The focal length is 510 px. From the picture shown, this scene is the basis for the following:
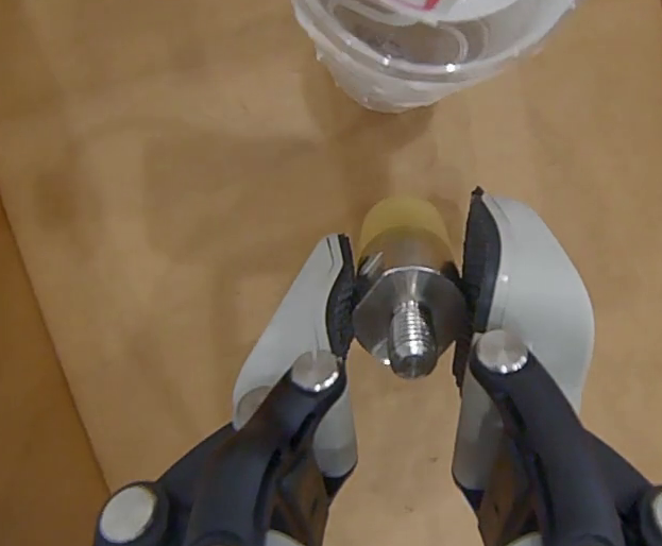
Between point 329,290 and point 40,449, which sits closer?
point 329,290

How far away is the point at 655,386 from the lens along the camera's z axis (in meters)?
0.16

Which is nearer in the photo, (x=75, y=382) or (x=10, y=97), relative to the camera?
(x=10, y=97)

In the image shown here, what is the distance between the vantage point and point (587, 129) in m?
0.14

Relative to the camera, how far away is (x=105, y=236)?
0.17 meters

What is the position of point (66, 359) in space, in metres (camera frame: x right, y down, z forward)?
(-0.082, 0.027, 0.176)

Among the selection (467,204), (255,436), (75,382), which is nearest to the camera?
(255,436)

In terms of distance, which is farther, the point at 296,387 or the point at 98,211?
the point at 98,211

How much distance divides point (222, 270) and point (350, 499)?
8.9 centimetres

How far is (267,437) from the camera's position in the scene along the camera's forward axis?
3.23 inches

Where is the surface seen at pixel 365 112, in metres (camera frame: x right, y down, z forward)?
(0.009, -0.047, 0.149)

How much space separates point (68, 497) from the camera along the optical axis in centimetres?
17.0

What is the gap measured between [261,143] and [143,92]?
0.116 feet

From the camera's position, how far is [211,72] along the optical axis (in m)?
0.15

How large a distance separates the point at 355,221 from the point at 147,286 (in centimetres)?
6.6

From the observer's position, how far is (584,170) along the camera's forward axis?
0.483ft

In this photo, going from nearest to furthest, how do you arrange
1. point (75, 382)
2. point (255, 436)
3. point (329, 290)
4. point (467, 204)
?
point (255, 436)
point (329, 290)
point (467, 204)
point (75, 382)

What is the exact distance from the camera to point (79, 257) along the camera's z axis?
0.17m

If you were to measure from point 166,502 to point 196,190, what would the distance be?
100 mm

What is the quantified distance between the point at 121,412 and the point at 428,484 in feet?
0.34

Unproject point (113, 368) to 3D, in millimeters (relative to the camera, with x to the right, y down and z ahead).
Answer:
(-67, 29, 175)

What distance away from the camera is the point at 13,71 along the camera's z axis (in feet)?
0.51

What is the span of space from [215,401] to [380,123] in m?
0.10
